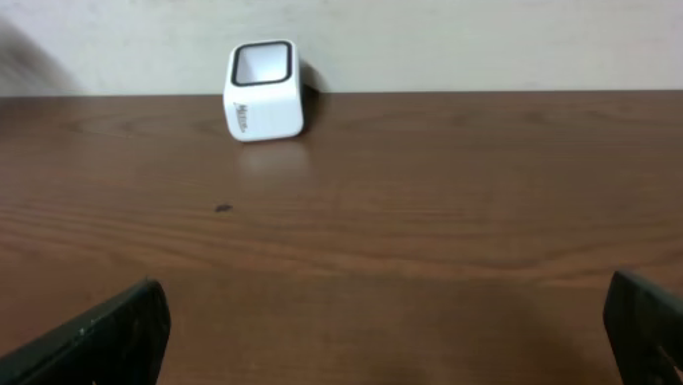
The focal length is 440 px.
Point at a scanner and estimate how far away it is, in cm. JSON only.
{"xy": [264, 93], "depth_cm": 48.9}
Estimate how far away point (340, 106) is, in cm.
58.7
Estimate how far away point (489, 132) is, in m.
0.501
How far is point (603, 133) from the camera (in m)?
0.480
